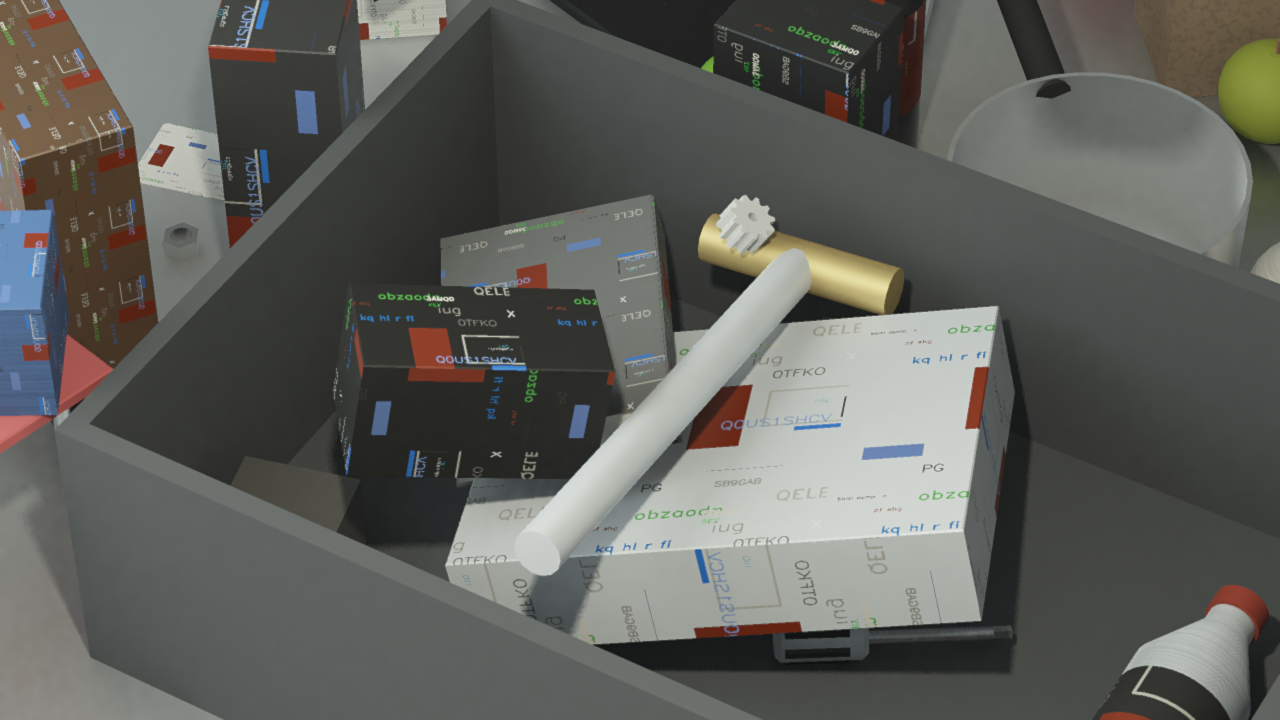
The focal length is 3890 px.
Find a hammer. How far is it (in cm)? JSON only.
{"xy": [703, 375], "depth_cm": 198.3}
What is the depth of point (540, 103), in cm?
218.4
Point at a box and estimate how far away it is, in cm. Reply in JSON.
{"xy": [786, 495], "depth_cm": 195.5}
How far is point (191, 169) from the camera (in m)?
2.314
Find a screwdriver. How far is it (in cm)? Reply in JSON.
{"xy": [861, 639], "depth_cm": 201.5}
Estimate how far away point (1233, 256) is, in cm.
215.6
